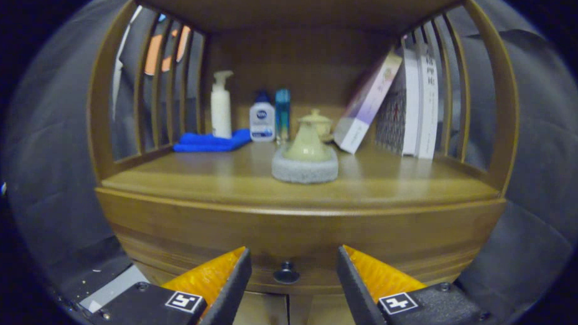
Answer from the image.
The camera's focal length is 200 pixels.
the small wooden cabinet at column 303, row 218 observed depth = 14.6 centimeters
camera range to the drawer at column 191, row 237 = 15.9 centimeters
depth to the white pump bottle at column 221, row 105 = 42.0 centimeters
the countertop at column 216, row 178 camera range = 21.8 centimeters
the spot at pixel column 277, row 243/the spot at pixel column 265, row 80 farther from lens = The spot at pixel column 265, row 80
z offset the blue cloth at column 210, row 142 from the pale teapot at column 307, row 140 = 16.0 centimeters
